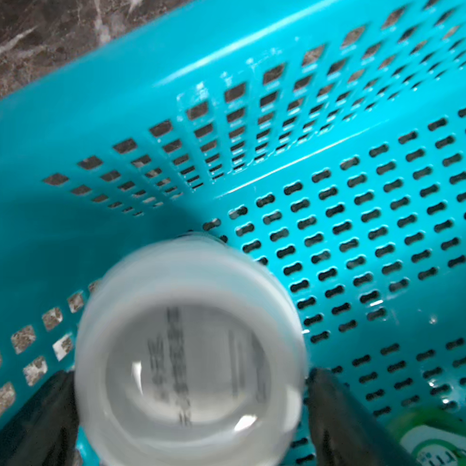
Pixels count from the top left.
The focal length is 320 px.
### What would it take, sideways and vertically, for the arm to point at the turquoise basket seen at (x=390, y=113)?
Move the gripper 9.3 cm to the right and 5.5 cm up.

### Along the line the hand is pointing, how far ahead of the fingertips does the turquoise basket lie?
Around 9.0 cm to go.

